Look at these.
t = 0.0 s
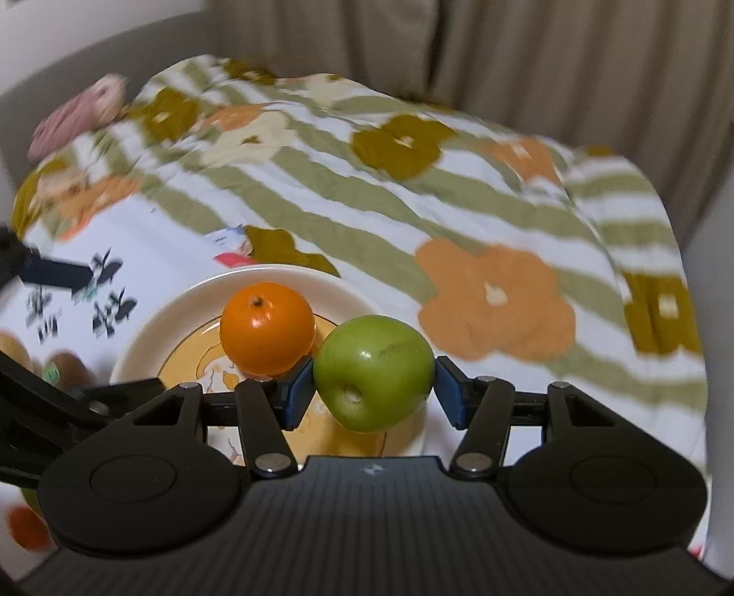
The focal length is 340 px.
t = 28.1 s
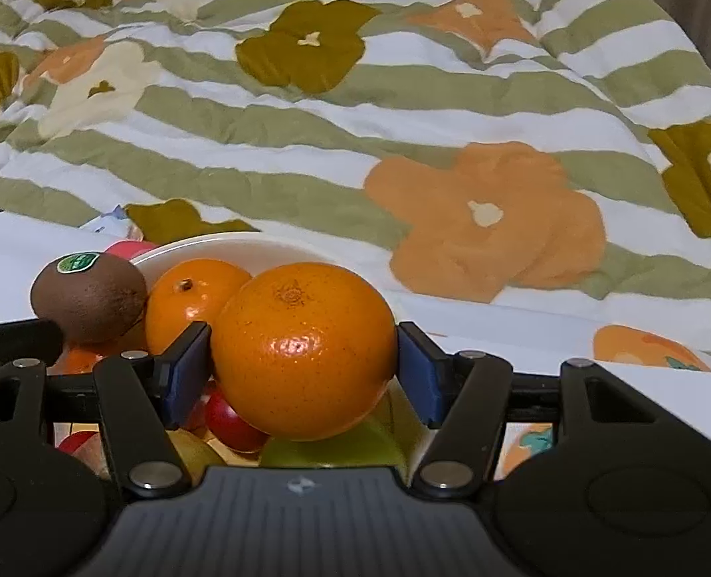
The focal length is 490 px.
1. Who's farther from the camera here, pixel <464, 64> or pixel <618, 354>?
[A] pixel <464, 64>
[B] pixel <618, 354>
A
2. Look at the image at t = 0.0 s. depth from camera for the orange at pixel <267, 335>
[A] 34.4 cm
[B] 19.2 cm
B
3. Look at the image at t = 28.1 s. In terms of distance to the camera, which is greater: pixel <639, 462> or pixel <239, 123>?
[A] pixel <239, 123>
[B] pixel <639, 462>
A
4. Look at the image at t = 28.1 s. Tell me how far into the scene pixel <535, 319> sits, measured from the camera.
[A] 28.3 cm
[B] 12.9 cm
A
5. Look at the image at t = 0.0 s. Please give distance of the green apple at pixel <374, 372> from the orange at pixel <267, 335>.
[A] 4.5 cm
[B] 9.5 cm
B
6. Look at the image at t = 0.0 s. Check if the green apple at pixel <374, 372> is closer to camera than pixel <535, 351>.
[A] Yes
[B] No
A
